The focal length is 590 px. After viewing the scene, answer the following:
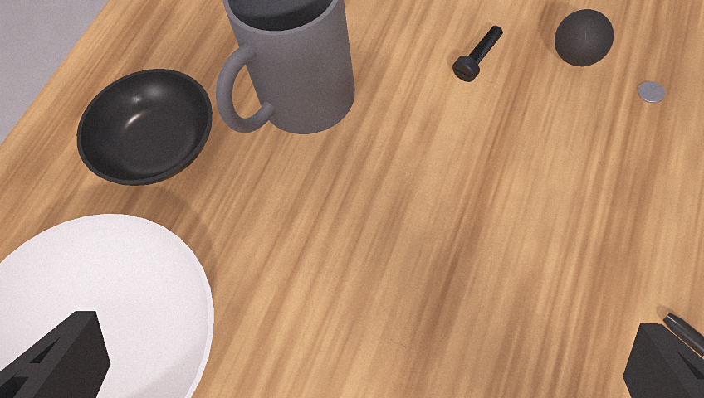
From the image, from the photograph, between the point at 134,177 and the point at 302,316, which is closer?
the point at 302,316

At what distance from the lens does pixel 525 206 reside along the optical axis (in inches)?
15.39

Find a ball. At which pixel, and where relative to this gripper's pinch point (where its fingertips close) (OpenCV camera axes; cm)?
[584, 37], offset (15.7, -14.1, 28.6)

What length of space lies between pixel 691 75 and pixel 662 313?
184 mm

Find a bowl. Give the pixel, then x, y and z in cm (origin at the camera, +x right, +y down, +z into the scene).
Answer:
[126, 295], at (-14.5, 6.2, 38.1)

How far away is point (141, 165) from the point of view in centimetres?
42.5

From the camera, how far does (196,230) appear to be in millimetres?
403

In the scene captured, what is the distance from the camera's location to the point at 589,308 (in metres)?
0.357

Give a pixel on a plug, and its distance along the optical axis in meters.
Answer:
(686, 332), 0.338 meters

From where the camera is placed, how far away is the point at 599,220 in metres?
0.382

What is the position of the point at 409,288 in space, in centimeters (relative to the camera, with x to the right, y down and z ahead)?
(3.6, 5.7, 37.2)

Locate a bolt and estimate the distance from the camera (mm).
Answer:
(471, 63), 425 mm

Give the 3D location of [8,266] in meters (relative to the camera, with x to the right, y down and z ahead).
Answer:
(-0.208, 0.041, 0.358)

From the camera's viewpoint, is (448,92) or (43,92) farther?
(43,92)

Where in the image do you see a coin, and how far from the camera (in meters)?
(651,92), 0.420 meters

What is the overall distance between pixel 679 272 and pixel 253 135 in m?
0.297

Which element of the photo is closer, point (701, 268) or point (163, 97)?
point (701, 268)

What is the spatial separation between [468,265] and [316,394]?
123 millimetres

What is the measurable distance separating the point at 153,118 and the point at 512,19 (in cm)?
28.7

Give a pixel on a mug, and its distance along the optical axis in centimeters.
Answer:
[289,64], 36.1 centimeters

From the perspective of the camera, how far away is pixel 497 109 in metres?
0.427

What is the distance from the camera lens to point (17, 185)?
16.97 inches

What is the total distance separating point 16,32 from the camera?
1560mm
